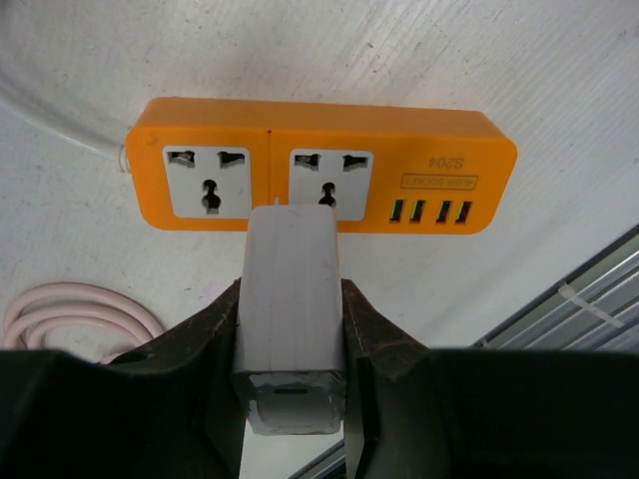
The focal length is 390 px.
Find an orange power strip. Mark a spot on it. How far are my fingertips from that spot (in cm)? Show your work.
Where the fingertips would meet: pixel (297, 287), depth ≈ 14.9 cm
Orange power strip: pixel (397, 170), depth ≈ 16.3 cm
Forward = object depth - fingertip depth = 16.3 - 14.9 = 1.4 cm
Right of the fingertips ≈ 4.1 cm
Down from the fingertips ≈ -4.7 cm
Straight-line distance = √(forward² + right² + down²) = √(1.4² + 4.1² + (-4.7)²) = 6.4 cm
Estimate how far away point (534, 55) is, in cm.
16.6
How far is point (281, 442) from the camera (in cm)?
37.1
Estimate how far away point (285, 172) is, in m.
0.160
